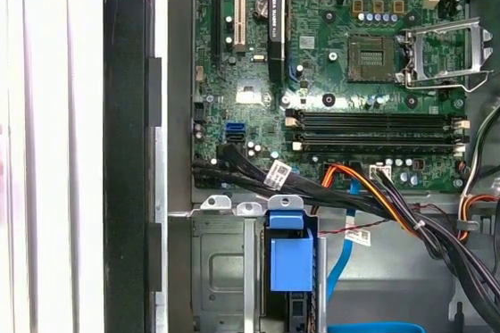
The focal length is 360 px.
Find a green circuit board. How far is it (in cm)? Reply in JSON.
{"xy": [342, 57], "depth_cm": 31.8}
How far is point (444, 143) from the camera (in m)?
0.31
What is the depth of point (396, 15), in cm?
31.3
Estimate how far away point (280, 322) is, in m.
0.18
